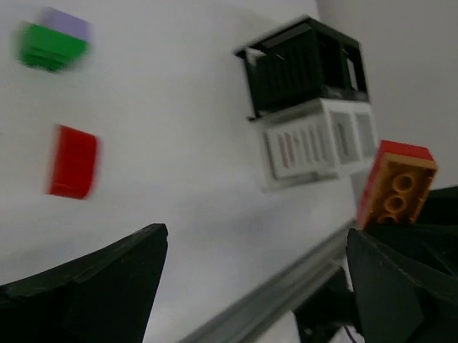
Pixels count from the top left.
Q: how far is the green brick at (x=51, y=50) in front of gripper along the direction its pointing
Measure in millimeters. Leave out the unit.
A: 176
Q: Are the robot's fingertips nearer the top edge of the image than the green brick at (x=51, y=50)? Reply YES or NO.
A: NO
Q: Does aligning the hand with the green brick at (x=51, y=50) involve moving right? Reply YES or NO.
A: NO
